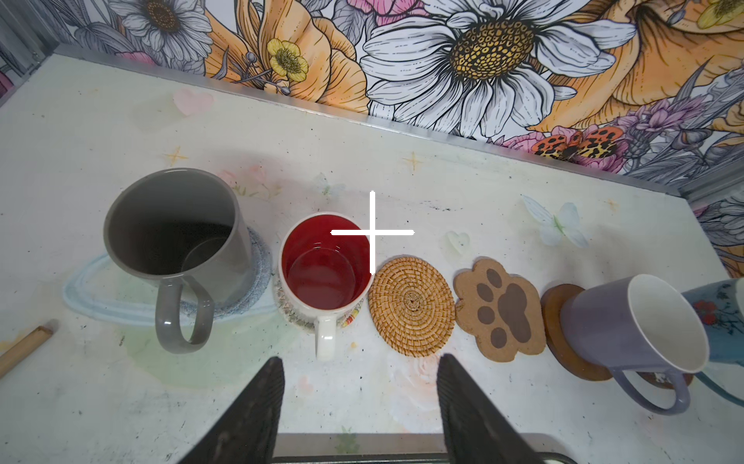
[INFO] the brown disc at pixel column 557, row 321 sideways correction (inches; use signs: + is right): 9.9
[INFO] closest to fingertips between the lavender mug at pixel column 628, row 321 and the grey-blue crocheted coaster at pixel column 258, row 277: grey-blue crocheted coaster
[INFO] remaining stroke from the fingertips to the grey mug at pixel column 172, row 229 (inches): 5.8
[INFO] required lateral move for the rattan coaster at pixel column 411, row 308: right
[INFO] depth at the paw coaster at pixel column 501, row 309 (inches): 12.9
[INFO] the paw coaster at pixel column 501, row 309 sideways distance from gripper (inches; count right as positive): 7.0
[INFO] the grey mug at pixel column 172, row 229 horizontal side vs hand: left
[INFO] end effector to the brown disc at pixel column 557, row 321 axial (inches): 7.1
